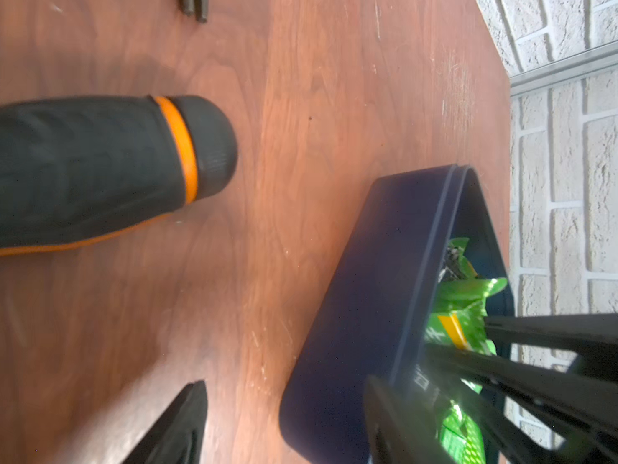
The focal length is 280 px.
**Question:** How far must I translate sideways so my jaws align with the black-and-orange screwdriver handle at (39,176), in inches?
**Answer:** My estimate is 2 inches left.

